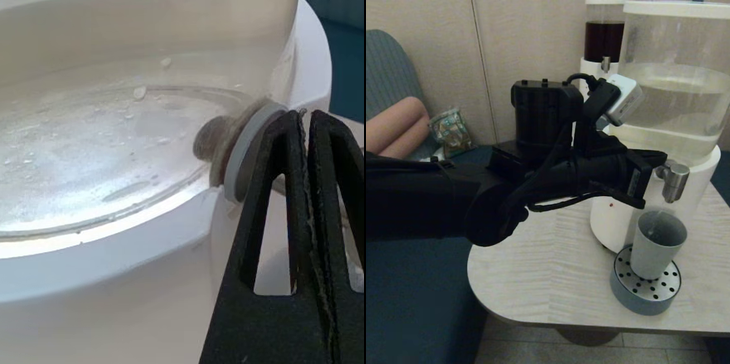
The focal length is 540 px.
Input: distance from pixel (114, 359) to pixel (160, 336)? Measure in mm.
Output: About 16 millimeters.
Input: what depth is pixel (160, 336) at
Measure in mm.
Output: About 181 millimeters.
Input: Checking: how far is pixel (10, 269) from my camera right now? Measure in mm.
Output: About 147 millimeters.
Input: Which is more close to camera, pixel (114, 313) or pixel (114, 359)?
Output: Pixel (114, 313).
